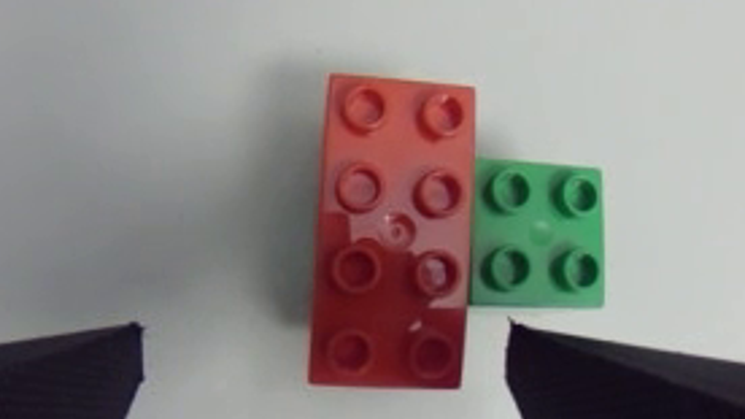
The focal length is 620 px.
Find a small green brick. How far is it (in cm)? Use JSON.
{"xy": [538, 268], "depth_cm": 12.5}
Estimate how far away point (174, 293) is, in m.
0.156
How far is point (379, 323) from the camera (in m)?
0.119
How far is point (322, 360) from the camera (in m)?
0.117
